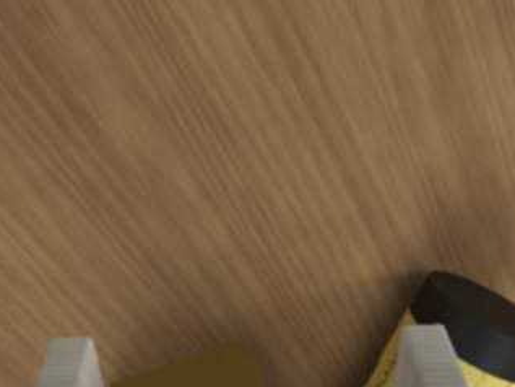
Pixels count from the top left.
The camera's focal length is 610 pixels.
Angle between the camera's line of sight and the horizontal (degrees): 61
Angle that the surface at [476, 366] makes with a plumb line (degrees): 55
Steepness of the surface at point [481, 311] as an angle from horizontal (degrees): 90
